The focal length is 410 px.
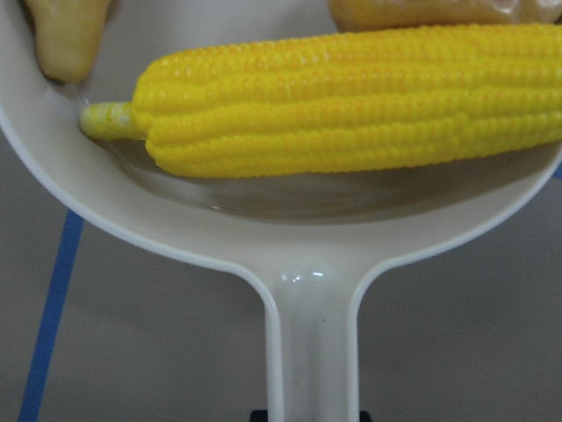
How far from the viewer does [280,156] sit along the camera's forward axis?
0.440 ft

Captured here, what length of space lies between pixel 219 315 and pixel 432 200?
135 mm

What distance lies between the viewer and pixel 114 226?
122 mm

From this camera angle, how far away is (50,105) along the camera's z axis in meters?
0.152

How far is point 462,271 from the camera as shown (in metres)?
0.236

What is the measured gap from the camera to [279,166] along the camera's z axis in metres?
0.137

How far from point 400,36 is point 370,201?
0.071m

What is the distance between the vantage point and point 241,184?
17.9 centimetres

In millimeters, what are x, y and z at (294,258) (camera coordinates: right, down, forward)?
(5, 16, 143)

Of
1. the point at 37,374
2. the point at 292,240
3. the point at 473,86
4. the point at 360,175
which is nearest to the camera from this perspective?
the point at 473,86

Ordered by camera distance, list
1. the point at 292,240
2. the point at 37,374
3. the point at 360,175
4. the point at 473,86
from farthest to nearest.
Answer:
the point at 37,374 → the point at 360,175 → the point at 292,240 → the point at 473,86

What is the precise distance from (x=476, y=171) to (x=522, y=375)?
0.148 meters

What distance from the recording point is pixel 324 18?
18.9cm

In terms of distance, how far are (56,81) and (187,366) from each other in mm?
159

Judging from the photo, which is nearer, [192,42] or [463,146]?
[463,146]

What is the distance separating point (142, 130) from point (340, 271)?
0.084 metres

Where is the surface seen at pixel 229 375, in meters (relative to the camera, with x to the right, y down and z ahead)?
(-0.029, 0.092, 0.232)

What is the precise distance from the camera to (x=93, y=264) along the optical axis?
0.760 ft

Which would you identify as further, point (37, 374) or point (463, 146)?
point (37, 374)

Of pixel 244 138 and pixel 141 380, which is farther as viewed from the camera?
pixel 141 380

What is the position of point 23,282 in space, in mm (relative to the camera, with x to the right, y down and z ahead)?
(-145, 39, 229)

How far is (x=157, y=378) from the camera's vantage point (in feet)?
0.756
